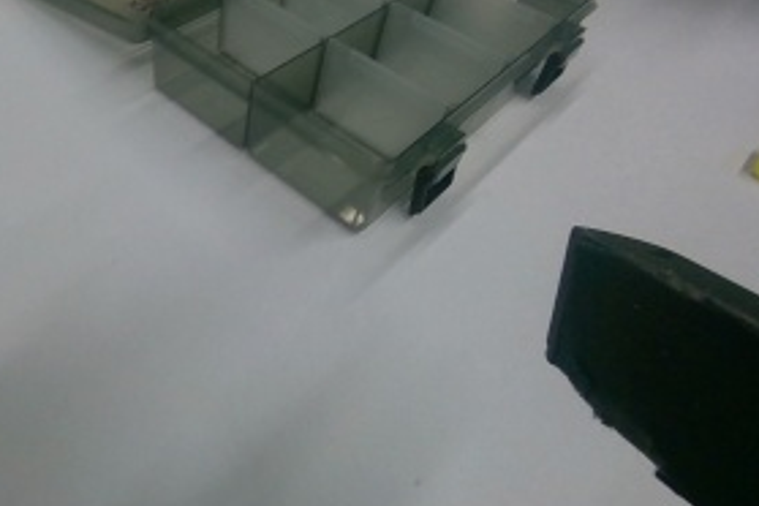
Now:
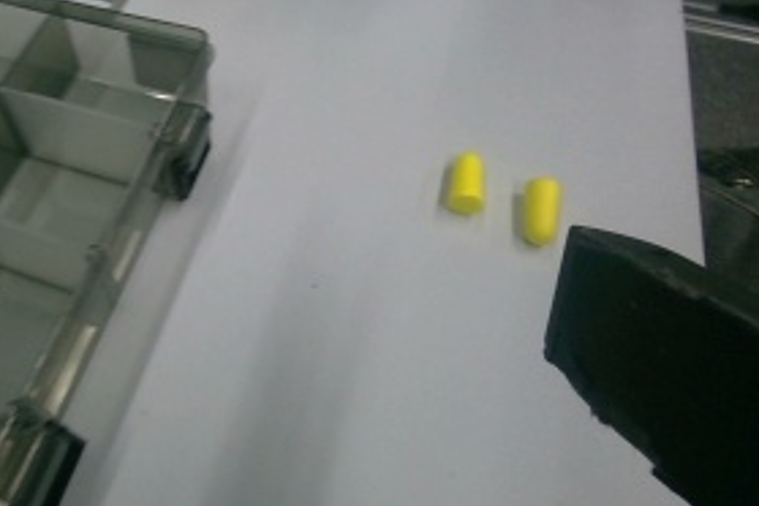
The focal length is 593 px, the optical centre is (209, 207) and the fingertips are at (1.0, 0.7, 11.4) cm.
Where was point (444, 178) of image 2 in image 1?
[752, 155]
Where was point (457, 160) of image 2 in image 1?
out of view
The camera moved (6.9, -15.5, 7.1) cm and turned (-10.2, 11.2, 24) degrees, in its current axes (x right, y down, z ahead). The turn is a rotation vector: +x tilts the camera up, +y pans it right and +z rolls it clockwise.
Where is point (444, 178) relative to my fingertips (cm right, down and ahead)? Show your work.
In image 1: (752, 155)
Lens distortion: small
Corrected for the turn = (752, 155) rotated by (10.2, -11.2, -24) degrees = (516, -117)
Parallax in y = -117 - 178 = -295 px
Pixels from centre = -117 - 207 = -324 px
Depth = (focal length × move down - pixels from centre × move ahead) / parallax = (593 × (-15.5) - (-324) × 7.1) / (-295) = (-9191.5 - (-2300.4)) / (-295) = -6891.1 / (-295) = 23.4 cm
Right of the camera = (x - centre x) × depth / focal length = (444 - 209) × 23.4 / 593 = 9.3 cm
Down from the camera = (y - centre y) × depth / focal length = (178 - 207) × 23.4 / 593 = -1.1 cm
Offset = (right, down, depth) - fingertips = (9.3, -1.1, 23.4) - (1.0, 0.7, 11.4) = (8.3, -1.8, 12.0) cm
Between the fingers? no
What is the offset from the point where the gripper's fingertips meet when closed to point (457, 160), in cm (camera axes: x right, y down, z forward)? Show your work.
In image 1: out of view, so can't triangulate
Depth ≈ 23.1 cm
Right of the camera = (x - centre x) × depth / focal length = (457 - 209) × 23.1 / 593 = 9.7 cm
Down from the camera = (y - centre y) × depth / focal length = (160 - 207) × 23.1 / 593 = -1.8 cm
Offset = (right, down, depth) - fingertips = (9.7, -1.8, 23.1) - (1.0, 0.7, 11.4) = (8.7, -2.5, 11.7) cm
Between the fingers? no
